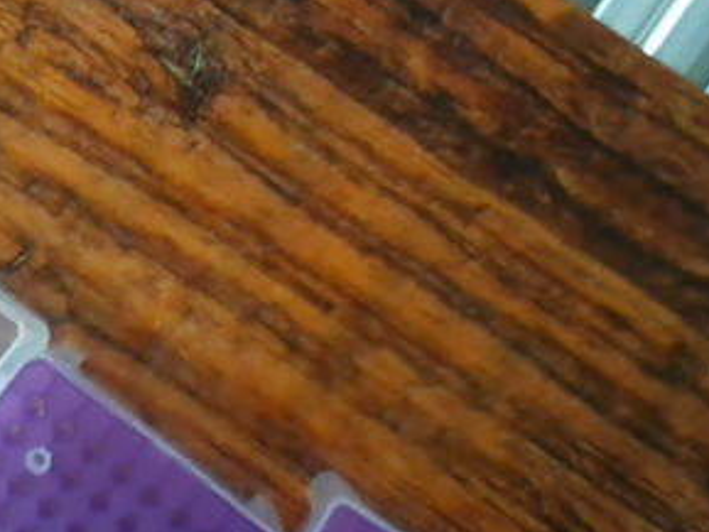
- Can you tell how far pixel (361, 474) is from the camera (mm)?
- approximately 318 millimetres
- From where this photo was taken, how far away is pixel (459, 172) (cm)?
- approximately 32.2 centimetres
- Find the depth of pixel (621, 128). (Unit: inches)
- approximately 12.9 inches
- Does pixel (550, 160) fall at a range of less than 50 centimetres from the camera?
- yes
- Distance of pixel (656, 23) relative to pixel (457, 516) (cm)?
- approximately 15.1 centimetres
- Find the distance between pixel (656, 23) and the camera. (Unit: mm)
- approximately 331 millimetres
